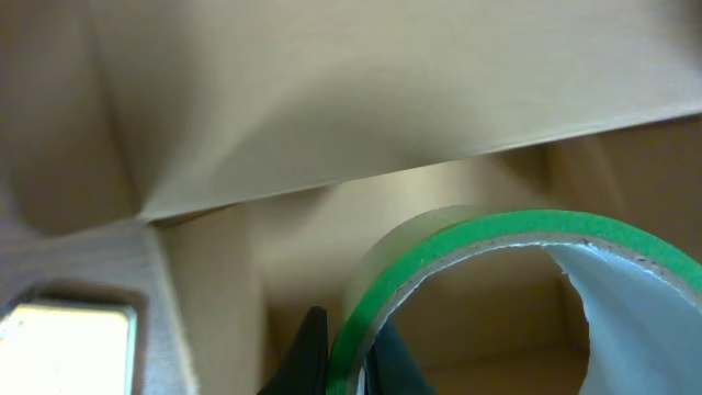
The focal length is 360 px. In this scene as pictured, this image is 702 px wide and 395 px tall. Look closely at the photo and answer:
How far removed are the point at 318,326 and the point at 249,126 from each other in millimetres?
65

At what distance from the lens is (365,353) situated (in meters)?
0.071

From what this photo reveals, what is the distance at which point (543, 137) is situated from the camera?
0.372 feet

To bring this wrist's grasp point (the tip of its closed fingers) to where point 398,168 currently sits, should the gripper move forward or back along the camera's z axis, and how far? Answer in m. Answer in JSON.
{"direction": "forward", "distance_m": 0.018}

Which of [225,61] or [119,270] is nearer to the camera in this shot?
[225,61]

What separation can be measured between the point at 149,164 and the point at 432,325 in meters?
0.181

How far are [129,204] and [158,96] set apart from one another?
3.4 cm

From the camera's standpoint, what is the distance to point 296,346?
0.233 ft

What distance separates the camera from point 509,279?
0.714 feet

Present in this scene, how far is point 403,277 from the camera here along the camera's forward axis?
7.0cm

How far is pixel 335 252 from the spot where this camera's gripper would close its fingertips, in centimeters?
11.6

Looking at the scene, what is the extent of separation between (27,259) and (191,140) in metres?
0.191

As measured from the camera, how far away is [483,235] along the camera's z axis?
7.0cm

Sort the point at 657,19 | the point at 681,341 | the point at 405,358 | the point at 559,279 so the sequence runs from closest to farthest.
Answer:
the point at 405,358 → the point at 681,341 → the point at 657,19 → the point at 559,279

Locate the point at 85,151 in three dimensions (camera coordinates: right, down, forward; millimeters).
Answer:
(-73, -13, 96)

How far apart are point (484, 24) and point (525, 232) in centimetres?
7.3

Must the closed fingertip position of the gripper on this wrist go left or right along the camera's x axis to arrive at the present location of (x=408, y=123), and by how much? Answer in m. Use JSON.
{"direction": "right", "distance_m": 0.019}

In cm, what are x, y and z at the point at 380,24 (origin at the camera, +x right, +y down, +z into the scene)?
(0.9, -5.3, 10.9)

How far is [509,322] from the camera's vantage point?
0.725 feet

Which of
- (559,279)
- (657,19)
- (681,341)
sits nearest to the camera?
(681,341)

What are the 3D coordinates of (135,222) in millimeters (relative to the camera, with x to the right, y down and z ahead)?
(-67, 7, 110)

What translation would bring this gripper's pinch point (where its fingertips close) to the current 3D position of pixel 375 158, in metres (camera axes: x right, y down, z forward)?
(0.009, -0.046, 0.018)

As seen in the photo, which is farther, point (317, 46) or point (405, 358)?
point (317, 46)

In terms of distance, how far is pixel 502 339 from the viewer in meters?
0.222

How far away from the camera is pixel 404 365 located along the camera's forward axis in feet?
0.207

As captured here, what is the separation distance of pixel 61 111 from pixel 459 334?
0.221 m

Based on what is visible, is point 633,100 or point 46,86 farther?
point 633,100
